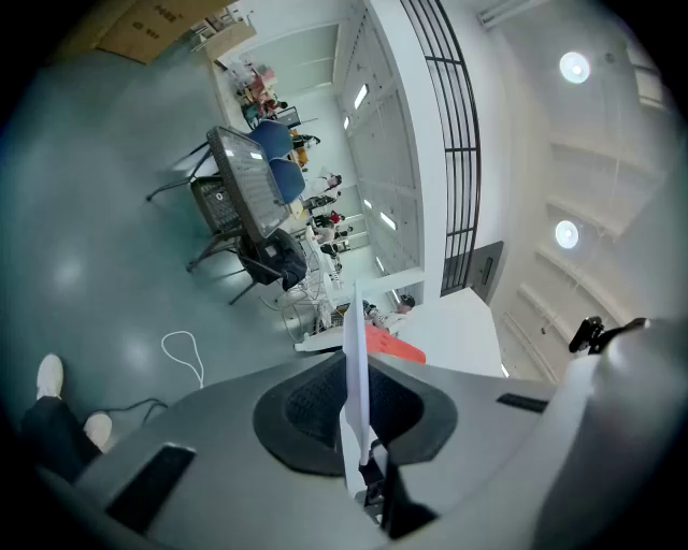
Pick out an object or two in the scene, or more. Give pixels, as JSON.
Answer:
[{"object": "wedge", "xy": [393, 347]}, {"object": "plate", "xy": [354, 356]}]

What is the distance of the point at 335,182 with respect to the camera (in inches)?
112.05

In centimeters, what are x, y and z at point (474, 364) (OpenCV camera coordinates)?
(249.7, 179.5, 242.0)

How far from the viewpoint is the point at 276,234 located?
4.325 feet

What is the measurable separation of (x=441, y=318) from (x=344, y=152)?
24.068 feet

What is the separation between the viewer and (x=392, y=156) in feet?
10.507

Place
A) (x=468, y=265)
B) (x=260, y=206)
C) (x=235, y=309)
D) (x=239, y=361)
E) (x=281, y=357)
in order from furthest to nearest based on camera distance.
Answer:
(x=468, y=265) → (x=281, y=357) → (x=235, y=309) → (x=239, y=361) → (x=260, y=206)

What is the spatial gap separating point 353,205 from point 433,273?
570.5 cm

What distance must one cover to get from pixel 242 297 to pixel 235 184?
110.6cm

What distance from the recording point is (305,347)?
2.080m

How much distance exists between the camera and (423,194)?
7.431ft

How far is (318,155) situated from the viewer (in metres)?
6.144

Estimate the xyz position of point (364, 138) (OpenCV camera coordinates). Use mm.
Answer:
(620, -4436, 4425)

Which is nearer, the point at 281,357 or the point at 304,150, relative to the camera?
the point at 281,357

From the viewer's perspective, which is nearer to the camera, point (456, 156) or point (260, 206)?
point (260, 206)

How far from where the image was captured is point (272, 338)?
1.629 metres

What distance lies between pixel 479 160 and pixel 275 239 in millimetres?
3488

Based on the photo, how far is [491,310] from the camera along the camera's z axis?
14.808 ft
